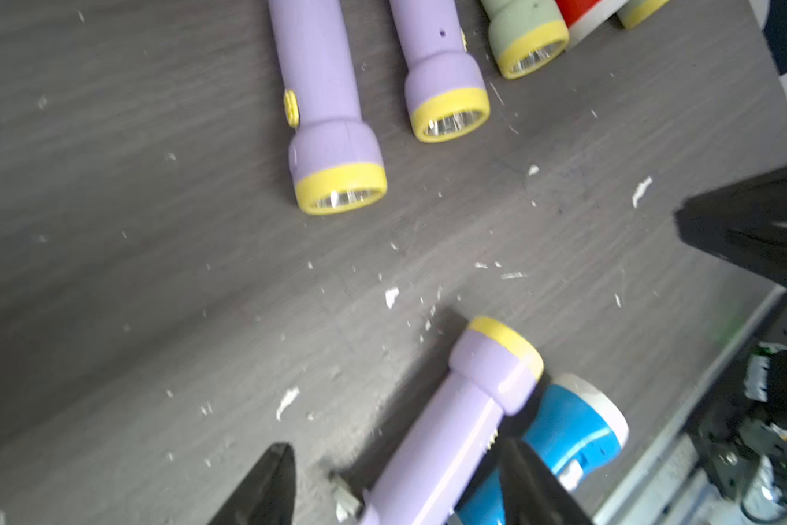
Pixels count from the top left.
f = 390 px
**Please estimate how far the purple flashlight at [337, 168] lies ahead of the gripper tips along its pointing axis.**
4 inches.

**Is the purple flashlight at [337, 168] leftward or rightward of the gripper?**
Left.

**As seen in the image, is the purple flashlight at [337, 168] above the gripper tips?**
Yes.

